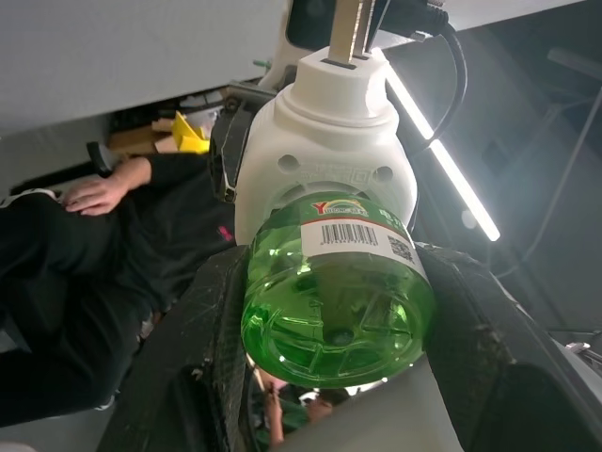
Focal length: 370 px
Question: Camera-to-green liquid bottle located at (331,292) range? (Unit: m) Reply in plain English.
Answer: The z-distance from the camera to the green liquid bottle located at (331,292) is 0.077m.

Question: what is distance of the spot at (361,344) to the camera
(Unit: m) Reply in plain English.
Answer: The camera's distance to the spot at (361,344) comes out to 0.087m.

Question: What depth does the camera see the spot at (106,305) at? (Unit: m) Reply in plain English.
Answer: The estimated depth of the spot at (106,305) from the camera is 0.902m.

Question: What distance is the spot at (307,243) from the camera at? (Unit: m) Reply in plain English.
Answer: The image puts the spot at (307,243) at a depth of 0.080m.

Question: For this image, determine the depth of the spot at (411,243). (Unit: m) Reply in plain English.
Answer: The estimated depth of the spot at (411,243) from the camera is 0.084m.

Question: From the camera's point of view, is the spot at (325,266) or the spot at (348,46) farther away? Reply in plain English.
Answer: Out of the spot at (348,46) and the spot at (325,266), the one further from the camera is the spot at (348,46).

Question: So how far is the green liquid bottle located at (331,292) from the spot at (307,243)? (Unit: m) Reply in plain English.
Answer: A straight line from the green liquid bottle located at (331,292) to the spot at (307,243) would be 0.012m long.

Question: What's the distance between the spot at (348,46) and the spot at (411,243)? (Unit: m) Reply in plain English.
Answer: The Euclidean distance from the spot at (348,46) to the spot at (411,243) measures 0.059m.

